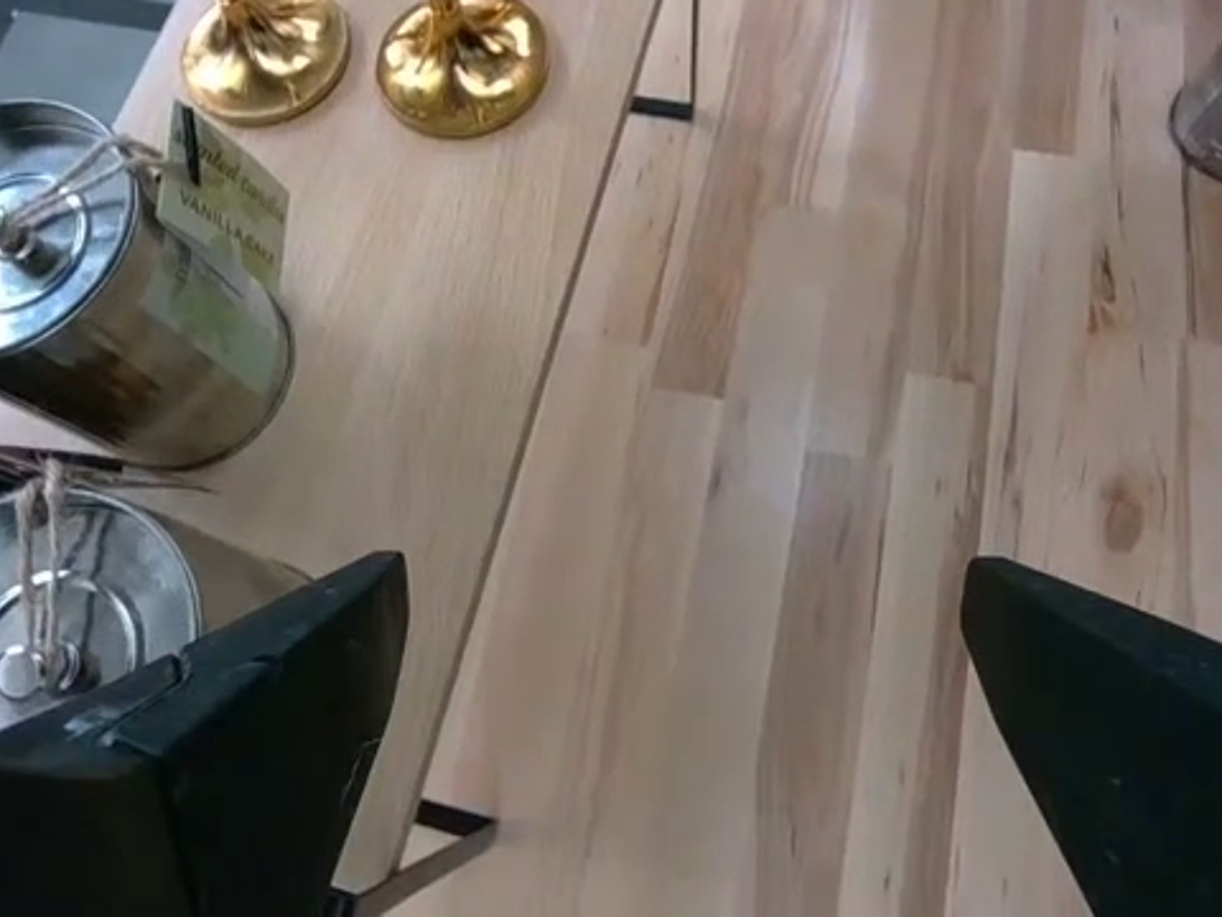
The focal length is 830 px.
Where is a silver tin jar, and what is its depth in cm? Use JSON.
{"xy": [82, 317], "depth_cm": 19.7}
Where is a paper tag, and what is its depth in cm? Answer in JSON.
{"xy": [222, 212], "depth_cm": 23.3}
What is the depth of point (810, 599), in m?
0.40
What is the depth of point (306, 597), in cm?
9.2
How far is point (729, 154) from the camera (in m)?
0.48
